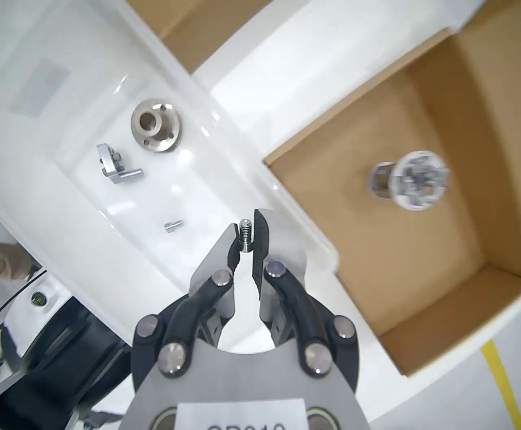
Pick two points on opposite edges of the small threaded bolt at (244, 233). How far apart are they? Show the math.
Physical span: about 2.0 cm
Edges: (244, 218), (246, 252)
Span in pixels = sqrt((246 - 244)^2 + (252 - 218)^2) = 34 px
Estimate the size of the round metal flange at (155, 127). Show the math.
Physical span: about 6.0 cm
Edges: (155, 98), (155, 152)
Span in pixels = 152 - 98 = 54 px
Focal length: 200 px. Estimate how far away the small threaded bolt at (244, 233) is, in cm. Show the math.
Distance from the camera = focal length * physical span / span in pixels = 200 * 2.0 / 34 = 11.8 cm
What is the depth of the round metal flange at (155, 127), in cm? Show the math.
Distance from the camera = focal length * physical span / span in pixels = 200 * 6.0 / 54 = 22.2 cm
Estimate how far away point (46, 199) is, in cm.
23.9
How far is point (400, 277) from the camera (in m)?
0.265
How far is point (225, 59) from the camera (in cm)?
21.4
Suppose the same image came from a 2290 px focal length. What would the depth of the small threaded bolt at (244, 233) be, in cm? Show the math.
Distance from the camera = focal length * physical span / span in pixels = 2290 * 2.0 / 34 = 134.7 cm
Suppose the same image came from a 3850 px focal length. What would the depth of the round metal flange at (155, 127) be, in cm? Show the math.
Distance from the camera = focal length * physical span / span in pixels = 3850 * 6.0 / 54 = 427.8 cm
